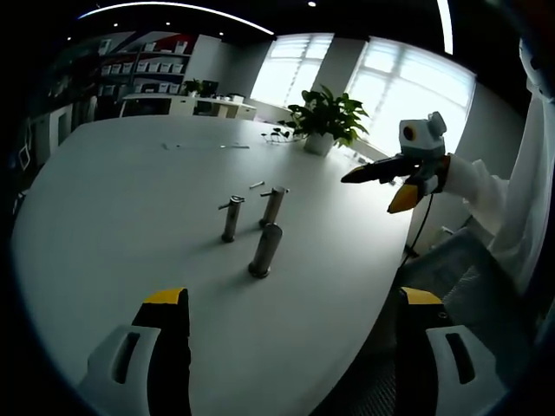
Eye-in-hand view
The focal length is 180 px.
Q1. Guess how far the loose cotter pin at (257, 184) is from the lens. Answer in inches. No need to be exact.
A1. 15 in

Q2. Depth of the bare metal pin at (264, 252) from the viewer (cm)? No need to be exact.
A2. 18 cm

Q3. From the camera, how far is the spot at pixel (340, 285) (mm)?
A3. 232 mm

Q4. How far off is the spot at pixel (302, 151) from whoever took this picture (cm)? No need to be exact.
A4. 83 cm

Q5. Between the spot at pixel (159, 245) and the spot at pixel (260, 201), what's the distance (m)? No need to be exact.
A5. 0.20 m

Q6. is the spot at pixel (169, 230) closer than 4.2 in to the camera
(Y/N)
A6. N

